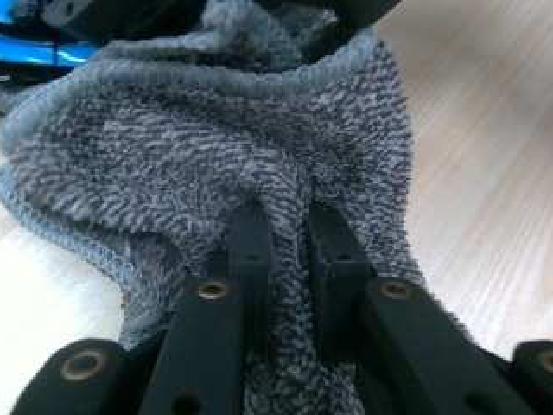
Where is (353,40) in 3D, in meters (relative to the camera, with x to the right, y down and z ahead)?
(0.017, -0.038, 0.087)

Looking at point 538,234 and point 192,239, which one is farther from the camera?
point 538,234

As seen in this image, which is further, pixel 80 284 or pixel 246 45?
pixel 80 284

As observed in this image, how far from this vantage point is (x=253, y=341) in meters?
0.077

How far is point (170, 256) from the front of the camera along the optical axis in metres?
0.090

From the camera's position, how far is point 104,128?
79mm

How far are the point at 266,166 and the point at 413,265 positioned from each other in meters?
0.044

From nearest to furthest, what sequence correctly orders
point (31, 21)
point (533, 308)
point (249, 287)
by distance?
point (249, 287) → point (31, 21) → point (533, 308)

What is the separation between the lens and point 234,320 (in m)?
0.061

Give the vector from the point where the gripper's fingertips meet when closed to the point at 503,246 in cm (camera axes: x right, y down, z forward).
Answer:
(8.3, 0.7, 3.0)

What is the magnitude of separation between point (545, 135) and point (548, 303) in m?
0.068

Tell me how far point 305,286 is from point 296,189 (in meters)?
0.023

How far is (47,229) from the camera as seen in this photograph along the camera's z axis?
0.081m

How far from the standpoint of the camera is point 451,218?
0.141 meters

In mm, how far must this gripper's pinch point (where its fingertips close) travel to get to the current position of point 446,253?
64

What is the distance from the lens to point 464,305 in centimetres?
13.4

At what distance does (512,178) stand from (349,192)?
0.301 feet

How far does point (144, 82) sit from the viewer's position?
0.079m

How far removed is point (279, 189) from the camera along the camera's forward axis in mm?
88

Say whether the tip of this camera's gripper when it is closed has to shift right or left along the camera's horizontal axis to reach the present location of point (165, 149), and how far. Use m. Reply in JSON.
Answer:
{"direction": "left", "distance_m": 0.026}

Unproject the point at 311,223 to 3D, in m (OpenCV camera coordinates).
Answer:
(0.008, 0.004, 0.086)

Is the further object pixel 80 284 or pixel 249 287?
pixel 80 284

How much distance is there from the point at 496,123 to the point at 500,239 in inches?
1.88

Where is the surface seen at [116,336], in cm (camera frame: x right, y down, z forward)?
(-4.2, 3.4, 9.6)

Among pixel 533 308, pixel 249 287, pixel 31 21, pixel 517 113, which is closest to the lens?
pixel 249 287

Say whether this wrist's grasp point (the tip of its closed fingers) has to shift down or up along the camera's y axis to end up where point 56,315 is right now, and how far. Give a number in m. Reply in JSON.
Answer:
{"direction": "down", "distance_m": 0.023}

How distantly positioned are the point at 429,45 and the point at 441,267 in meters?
0.090
